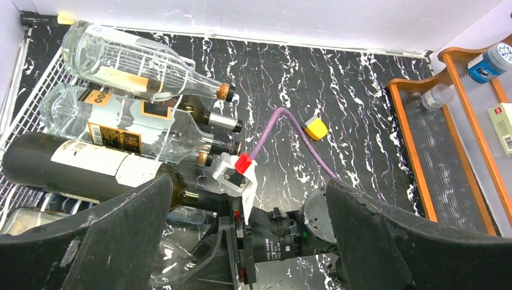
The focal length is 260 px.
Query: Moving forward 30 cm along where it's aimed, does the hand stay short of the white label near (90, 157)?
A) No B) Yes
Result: A)
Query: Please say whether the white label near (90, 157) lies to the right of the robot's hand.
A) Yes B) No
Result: B)
